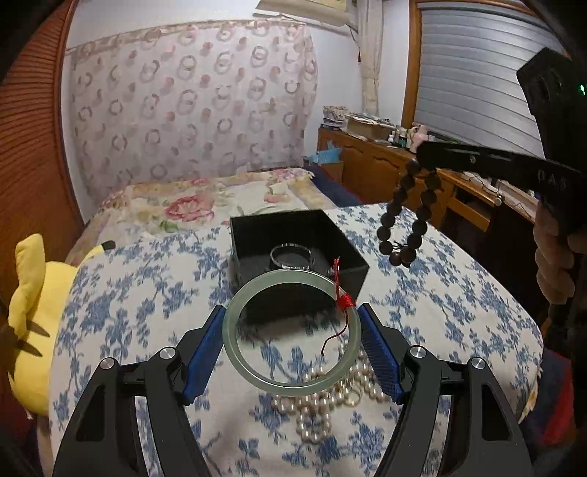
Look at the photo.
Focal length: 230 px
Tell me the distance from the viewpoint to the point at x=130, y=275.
10.1 inches
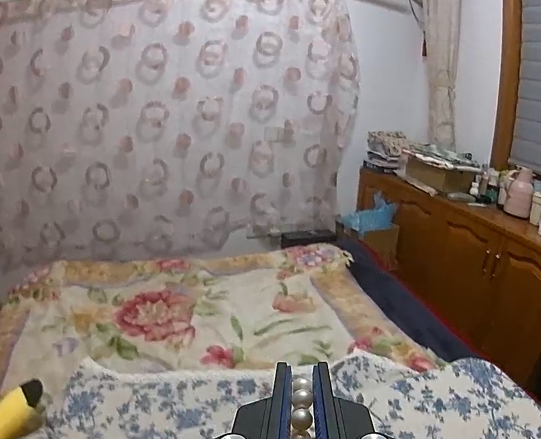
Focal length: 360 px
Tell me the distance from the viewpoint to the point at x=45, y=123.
65.0 inches
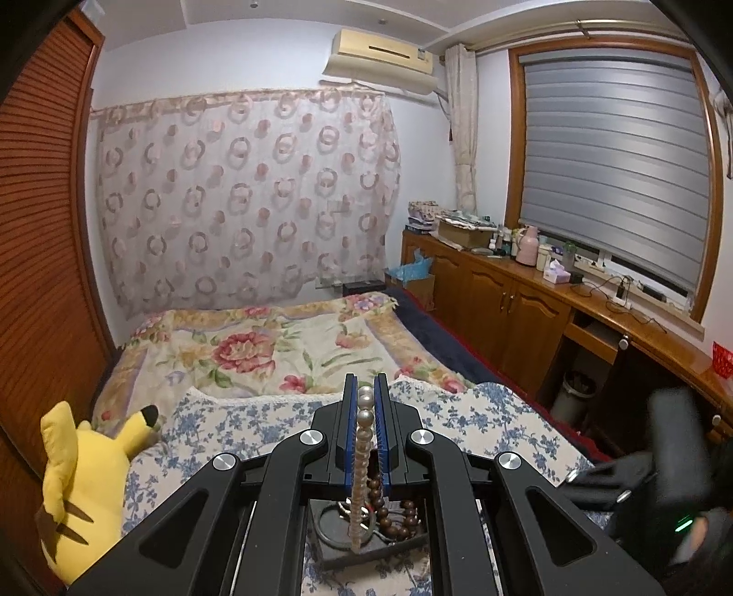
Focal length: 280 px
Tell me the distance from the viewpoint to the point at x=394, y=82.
64.8 inches
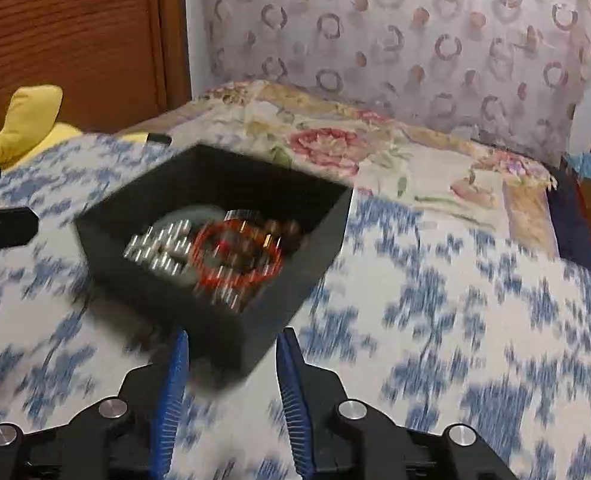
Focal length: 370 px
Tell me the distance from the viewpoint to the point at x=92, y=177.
13.4 inches
